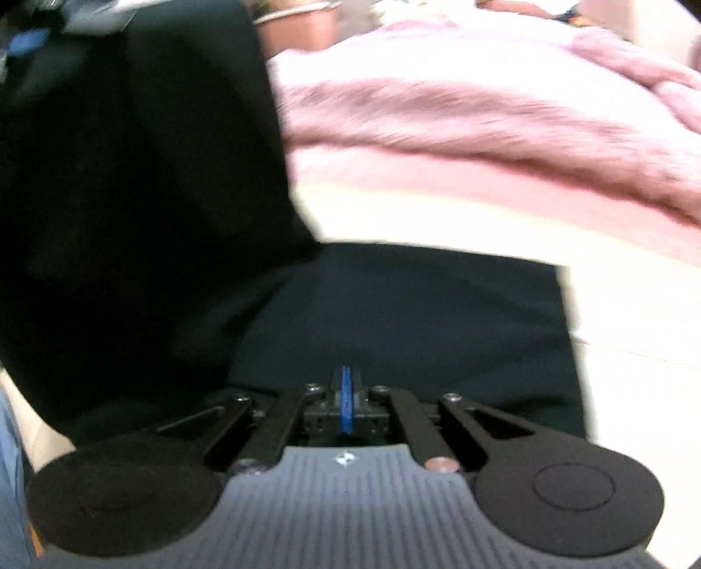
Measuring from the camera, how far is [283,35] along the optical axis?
1412mm

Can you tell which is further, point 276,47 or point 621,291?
point 276,47

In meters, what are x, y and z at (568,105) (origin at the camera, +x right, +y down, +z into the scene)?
(0.273, -0.233, 0.283)

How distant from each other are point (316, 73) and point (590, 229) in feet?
1.421

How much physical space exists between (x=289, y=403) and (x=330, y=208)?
301 mm

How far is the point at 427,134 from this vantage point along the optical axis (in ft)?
1.189

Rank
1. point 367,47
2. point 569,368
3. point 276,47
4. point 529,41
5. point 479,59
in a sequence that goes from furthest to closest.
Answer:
point 276,47, point 529,41, point 367,47, point 479,59, point 569,368

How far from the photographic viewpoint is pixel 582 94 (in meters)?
0.310

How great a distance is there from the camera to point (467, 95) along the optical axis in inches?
12.82

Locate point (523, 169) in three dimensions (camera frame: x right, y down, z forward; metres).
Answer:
(0.211, -0.151, 0.330)

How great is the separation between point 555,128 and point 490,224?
0.161 metres

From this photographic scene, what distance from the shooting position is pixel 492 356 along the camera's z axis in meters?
0.194

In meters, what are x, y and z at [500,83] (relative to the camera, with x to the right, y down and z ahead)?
(0.191, -0.264, 0.313)

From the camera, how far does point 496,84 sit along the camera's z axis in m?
0.314

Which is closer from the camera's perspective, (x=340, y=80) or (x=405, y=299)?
(x=405, y=299)

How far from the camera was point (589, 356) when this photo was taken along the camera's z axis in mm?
191

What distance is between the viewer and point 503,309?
0.215m

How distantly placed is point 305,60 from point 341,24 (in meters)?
1.374

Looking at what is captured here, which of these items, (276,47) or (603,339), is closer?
(603,339)

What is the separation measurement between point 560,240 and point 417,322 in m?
0.186

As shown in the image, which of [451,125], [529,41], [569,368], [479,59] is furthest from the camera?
[529,41]

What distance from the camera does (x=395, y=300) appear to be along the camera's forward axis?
0.231 m

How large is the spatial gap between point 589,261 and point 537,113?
0.191 metres
